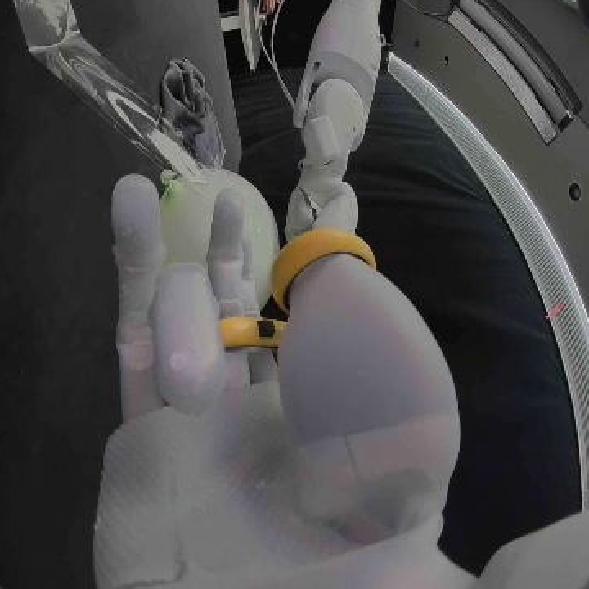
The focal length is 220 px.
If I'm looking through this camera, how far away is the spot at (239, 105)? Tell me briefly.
Roughly 1.634 meters from the viewpoint.
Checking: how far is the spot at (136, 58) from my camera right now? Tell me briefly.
Close to 0.164 meters.
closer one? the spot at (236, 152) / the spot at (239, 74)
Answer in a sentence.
It's the spot at (236, 152).
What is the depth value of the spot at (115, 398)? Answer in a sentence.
Its depth is about 0.173 meters.
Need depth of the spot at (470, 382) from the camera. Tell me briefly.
Depth: 0.729 meters.
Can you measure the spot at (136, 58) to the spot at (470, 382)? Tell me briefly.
Somewhere around 1.198 meters.
